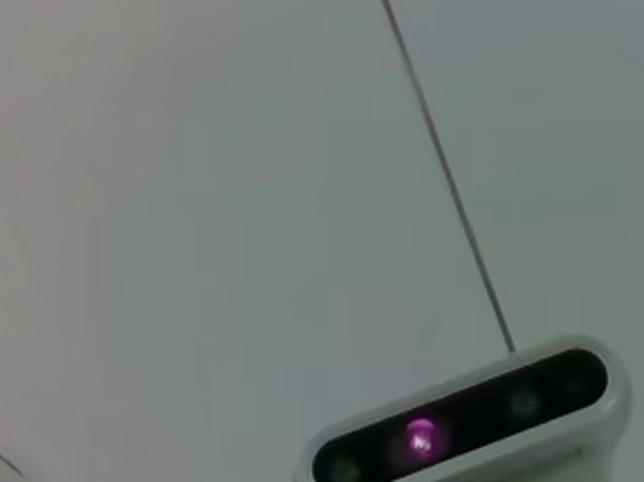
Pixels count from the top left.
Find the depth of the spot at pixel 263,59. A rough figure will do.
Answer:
711 mm
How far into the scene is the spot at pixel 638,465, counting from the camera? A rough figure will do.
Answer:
707 mm
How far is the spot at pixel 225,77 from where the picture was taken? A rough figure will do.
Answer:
712 mm
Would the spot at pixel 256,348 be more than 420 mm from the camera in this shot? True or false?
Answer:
true
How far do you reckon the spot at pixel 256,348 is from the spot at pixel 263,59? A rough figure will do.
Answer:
148 mm
